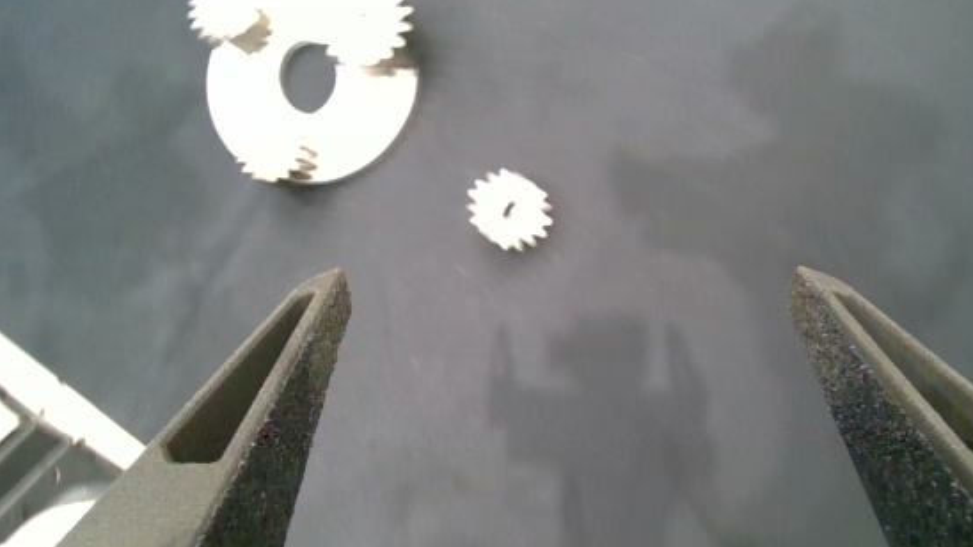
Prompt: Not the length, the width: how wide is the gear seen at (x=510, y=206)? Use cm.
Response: Approximately 5.0 cm

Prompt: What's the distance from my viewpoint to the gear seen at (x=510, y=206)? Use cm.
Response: Approximately 33.6 cm

